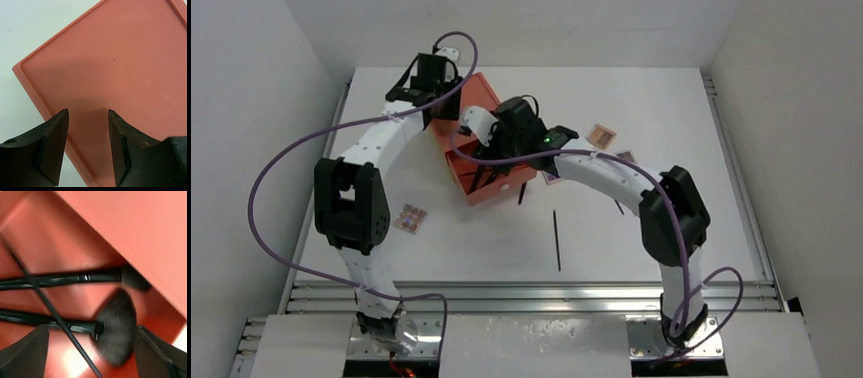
How far forward must the end effector still travel before its fingertips draw level with the open drawer at (45, 243)? Round it.
Looks like 0.10 metres.

Compute the lateral displacement of the open drawer at (45, 243) from the center of the fingertips. Round it.
Around 0.04 metres to the left.

